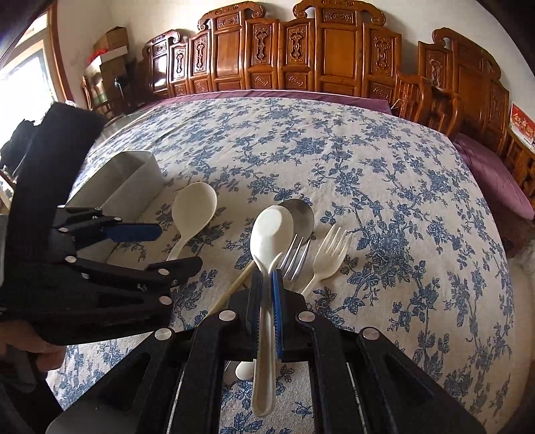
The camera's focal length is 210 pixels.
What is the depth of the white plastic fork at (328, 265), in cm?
18.7
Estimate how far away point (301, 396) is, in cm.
10.8
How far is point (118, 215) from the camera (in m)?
0.21
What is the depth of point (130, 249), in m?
0.21
